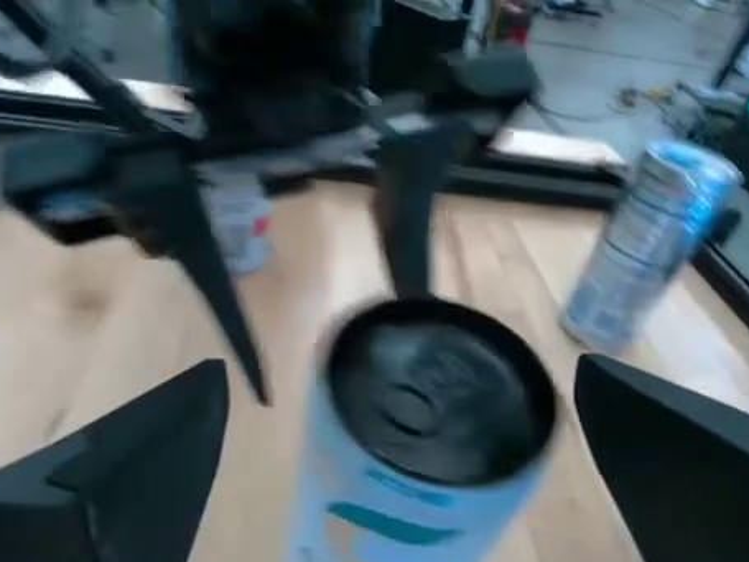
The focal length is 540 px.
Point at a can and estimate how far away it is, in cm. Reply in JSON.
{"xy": [683, 182], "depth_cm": 30.2}
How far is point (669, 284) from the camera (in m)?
0.343
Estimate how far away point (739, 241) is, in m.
2.483
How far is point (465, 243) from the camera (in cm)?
46.1
